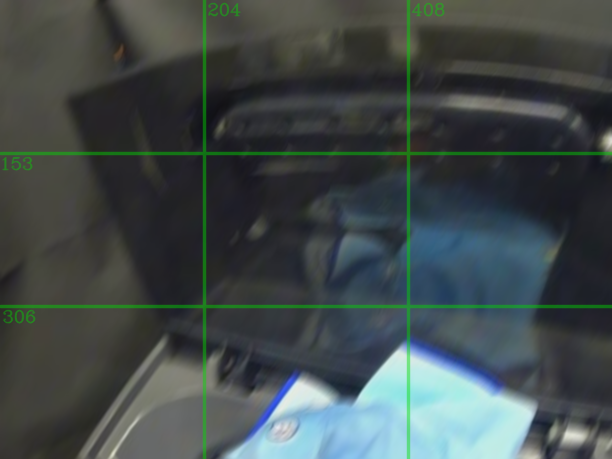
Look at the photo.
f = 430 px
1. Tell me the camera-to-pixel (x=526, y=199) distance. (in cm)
~15.8 centimetres
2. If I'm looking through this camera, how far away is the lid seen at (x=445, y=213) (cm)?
~17.9 centimetres
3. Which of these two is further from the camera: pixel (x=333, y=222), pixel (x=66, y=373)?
Pixel (x=66, y=373)
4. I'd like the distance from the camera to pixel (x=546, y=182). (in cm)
~14.9 centimetres
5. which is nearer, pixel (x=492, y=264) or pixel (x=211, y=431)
Pixel (x=492, y=264)
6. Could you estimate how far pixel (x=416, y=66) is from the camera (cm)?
~14.3 centimetres
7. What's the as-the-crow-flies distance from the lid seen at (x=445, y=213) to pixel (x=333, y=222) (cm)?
~5.4 centimetres
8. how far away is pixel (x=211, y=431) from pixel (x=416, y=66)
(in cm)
~31.7 centimetres
